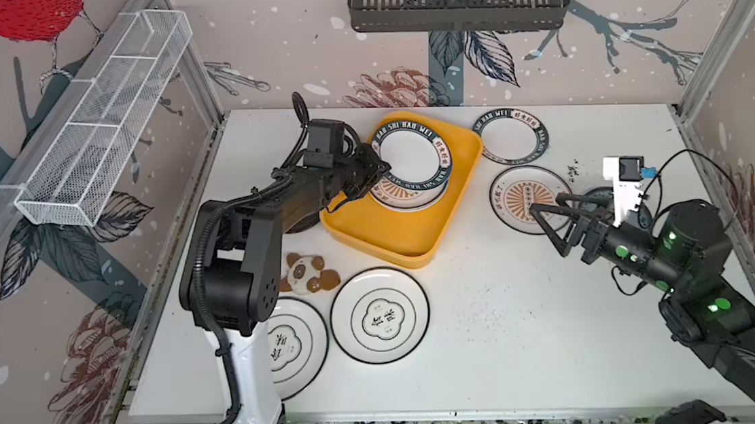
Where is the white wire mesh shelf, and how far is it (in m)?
(157, 38), 0.939 m
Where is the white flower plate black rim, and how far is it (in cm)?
(380, 315), 89.4 cm
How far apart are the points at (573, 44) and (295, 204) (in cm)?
76.7
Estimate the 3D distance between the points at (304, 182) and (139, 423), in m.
0.507
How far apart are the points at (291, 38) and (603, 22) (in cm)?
69.5
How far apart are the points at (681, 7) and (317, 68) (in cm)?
82.1
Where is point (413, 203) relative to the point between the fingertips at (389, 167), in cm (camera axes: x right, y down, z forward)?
5.0, 7.5, 1.5
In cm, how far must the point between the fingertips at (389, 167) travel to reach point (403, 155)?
9.9
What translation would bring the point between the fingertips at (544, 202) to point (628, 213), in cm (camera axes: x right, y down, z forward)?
9.5, 0.8, -6.5
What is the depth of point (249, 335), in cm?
55.4
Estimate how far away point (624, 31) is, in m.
1.111
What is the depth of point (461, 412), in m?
0.809
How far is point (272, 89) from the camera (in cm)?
122.2
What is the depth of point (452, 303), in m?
0.912
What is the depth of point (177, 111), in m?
1.121
